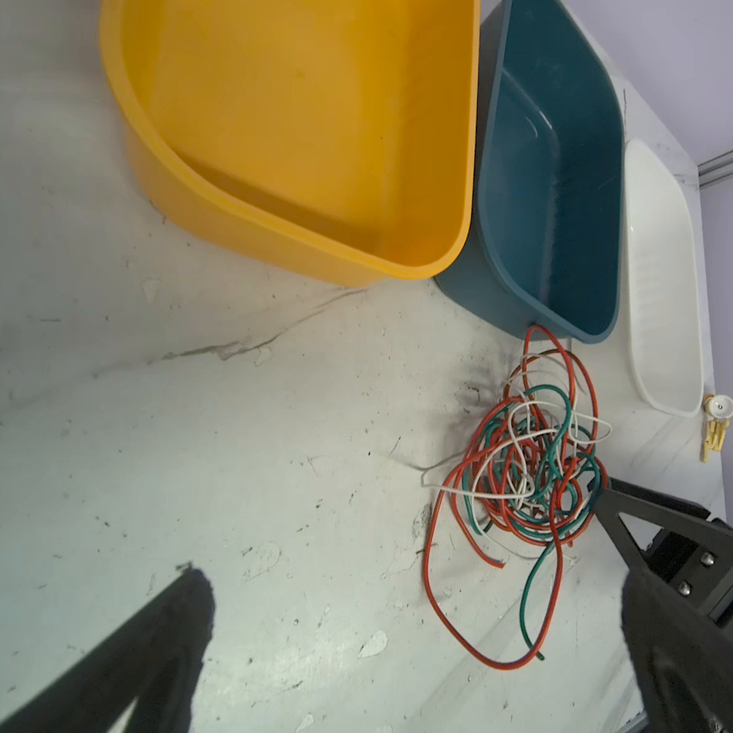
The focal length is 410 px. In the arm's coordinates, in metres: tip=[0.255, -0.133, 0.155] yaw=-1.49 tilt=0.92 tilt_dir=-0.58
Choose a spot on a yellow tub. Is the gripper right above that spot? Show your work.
Yellow tub: pixel (300, 110)
Going straight down, the gripper lands at: (239, 527)
Error right in the image ≈ 0.011 m
Error up in the image ≈ 0.212 m
Image right, in the arm's axes = (cos(yaw), sin(yaw)) = (cos(-1.49), sin(-1.49)) = (0.081, -0.997)
Image up, in the arm's axes = (-sin(yaw), cos(yaw)) = (0.997, 0.081)
Move = error right × image right + error up × image up = 0.011 × (0.081, -0.997) + 0.212 × (0.997, 0.081) = (0.212, 0.006) m
Goal = tip + move = (0.255, -0.133) + (0.212, 0.006) = (0.467, -0.127) m
Distance to move = √(0.212² + 0.006²) = 0.212 m
Lined up (within 0.02 m)? 0.212 ≥ 0.02, so no
